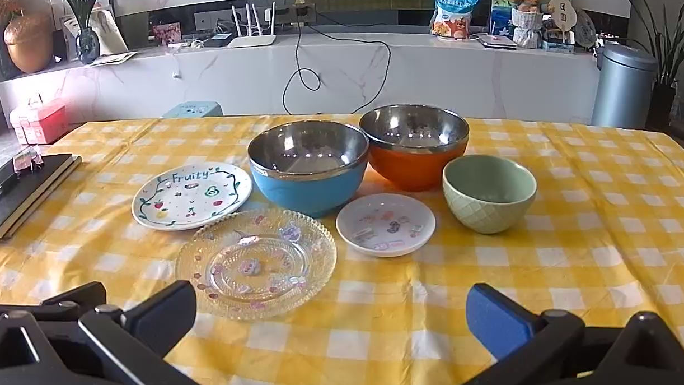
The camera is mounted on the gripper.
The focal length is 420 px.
Input: Compare the depth of the yellow checked cloth at pixel <626, 228> and the black notebook at pixel <23, 193>; which is closer to the camera?
a) the yellow checked cloth
b) the black notebook
Output: a)
Input: Does the blue bowl at pixel <287, 153> fit in 240 millimeters of space side to side?
a) Yes
b) No
Output: a)
